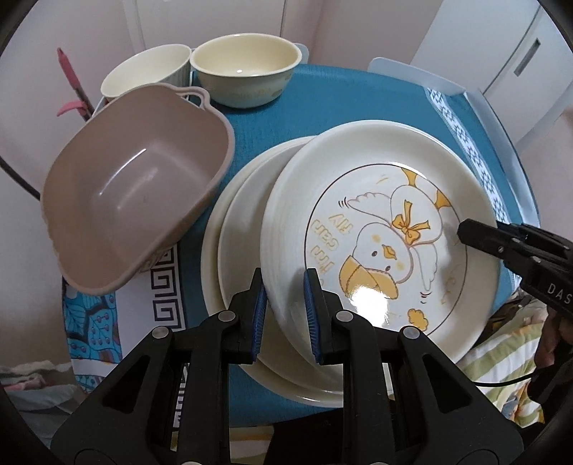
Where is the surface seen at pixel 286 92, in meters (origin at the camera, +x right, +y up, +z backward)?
(-0.001, 0.156, -0.233)

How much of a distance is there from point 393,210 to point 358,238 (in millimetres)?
42

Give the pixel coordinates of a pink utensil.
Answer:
(70, 71)

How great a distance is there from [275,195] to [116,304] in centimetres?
15.0

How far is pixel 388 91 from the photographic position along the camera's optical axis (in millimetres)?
273

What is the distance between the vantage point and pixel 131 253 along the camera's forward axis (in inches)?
5.56

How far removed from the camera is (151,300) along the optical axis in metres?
0.13

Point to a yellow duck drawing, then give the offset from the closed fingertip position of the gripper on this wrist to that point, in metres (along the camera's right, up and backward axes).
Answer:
[380, 236], offset (0.071, 0.023, -0.027)

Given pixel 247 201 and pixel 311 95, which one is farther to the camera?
pixel 311 95

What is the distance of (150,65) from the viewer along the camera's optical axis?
17.6cm

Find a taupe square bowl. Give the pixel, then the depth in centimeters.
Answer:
[133, 186], 16.1 centimeters

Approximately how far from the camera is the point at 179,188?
0.17 metres

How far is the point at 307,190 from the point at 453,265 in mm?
154

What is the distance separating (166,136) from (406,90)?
36.6 cm

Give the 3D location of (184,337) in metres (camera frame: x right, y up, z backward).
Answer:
(-0.038, -0.043, -0.067)

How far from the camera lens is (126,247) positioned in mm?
142

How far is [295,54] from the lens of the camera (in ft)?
0.60

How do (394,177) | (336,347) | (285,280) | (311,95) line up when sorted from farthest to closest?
(311,95), (394,177), (285,280), (336,347)

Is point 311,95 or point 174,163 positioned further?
point 311,95

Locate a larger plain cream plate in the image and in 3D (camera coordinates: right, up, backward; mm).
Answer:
(236, 222), at (-33, 0, -141)

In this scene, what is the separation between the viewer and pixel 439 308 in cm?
14.3
